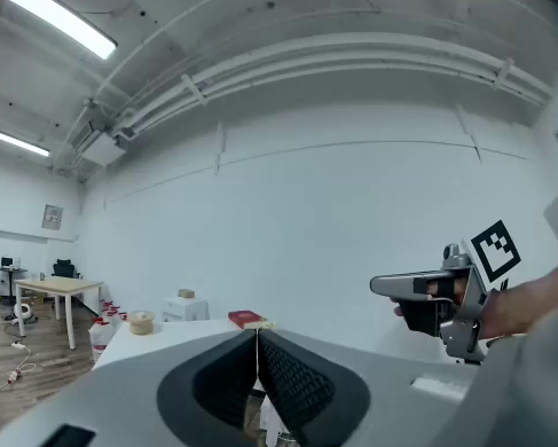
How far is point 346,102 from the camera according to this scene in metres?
1.479

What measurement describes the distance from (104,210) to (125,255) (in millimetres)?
1411

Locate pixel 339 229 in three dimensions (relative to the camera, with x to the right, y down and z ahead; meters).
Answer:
(0.450, 0.043, 1.263)

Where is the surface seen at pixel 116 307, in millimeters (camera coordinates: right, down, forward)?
(-2233, 1139, 1619)

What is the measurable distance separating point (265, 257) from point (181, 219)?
1056 mm

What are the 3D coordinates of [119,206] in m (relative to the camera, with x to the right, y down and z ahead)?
(-2.628, -0.337, 2.207)

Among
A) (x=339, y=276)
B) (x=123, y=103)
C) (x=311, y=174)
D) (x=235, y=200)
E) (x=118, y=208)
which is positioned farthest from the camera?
(x=118, y=208)

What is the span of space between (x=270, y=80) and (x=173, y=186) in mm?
1555

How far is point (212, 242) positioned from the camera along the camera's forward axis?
153.6 centimetres

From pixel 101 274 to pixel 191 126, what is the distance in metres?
2.996

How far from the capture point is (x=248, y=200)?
1.522 metres

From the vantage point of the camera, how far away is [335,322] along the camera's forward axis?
1.129m

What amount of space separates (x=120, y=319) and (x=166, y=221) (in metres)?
1.330

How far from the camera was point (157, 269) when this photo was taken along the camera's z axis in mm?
1681

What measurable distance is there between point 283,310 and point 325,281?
1.294ft

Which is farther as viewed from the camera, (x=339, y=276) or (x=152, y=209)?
(x=152, y=209)

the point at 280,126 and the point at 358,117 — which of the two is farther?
the point at 280,126

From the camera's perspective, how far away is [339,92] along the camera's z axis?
152.5 centimetres

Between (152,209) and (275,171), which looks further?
(152,209)

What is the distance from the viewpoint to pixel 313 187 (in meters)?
1.384

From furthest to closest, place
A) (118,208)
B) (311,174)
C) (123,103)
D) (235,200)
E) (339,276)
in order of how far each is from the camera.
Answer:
1. (118,208)
2. (123,103)
3. (235,200)
4. (311,174)
5. (339,276)

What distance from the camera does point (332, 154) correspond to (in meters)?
1.397

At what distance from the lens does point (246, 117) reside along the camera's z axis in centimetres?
177.4
